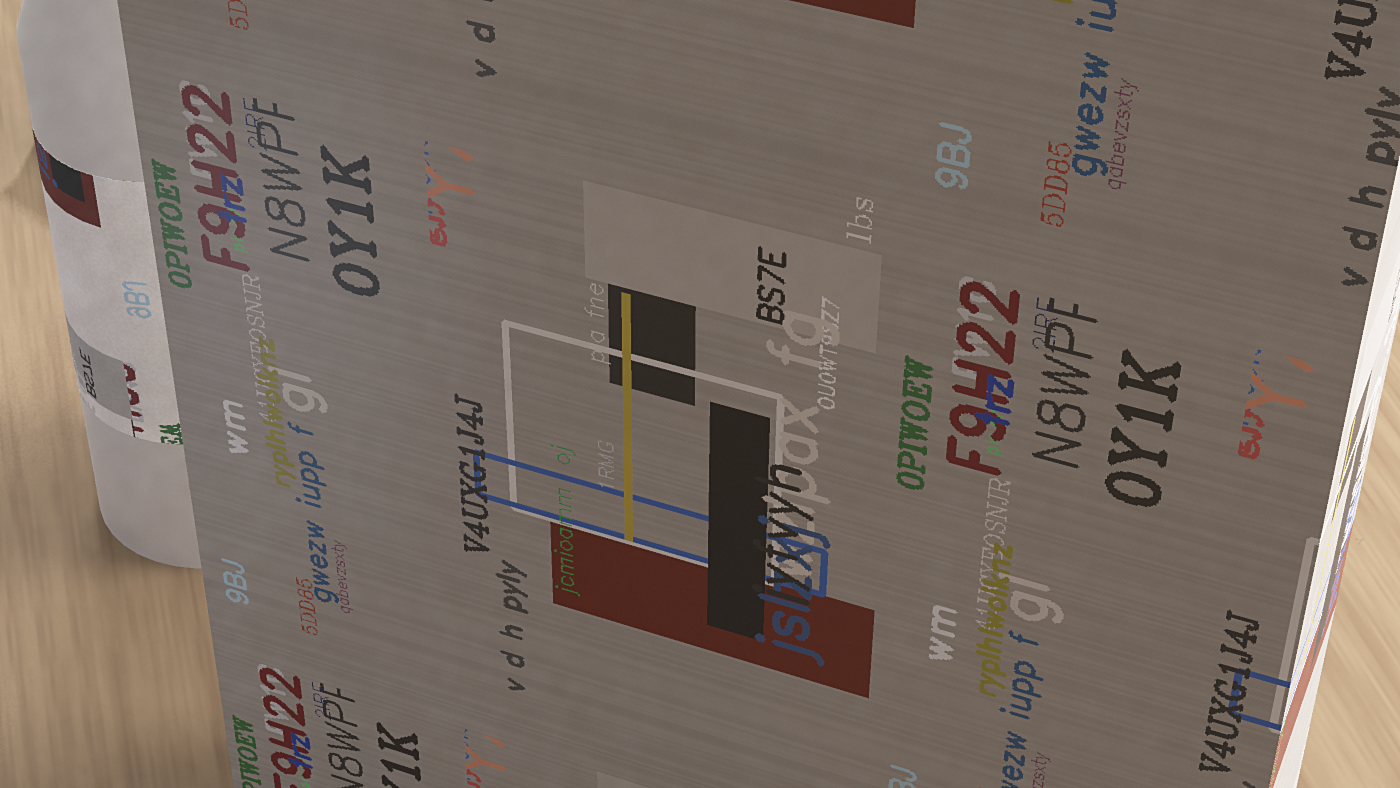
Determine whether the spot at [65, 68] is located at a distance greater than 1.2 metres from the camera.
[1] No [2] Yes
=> [1]
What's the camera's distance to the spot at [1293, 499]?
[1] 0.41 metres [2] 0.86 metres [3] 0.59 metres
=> [1]
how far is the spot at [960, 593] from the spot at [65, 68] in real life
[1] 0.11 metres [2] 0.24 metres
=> [2]
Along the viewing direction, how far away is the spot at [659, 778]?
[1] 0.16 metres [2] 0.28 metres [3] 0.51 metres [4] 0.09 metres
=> [3]
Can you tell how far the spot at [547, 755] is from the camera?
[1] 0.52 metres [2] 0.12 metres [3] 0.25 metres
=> [1]
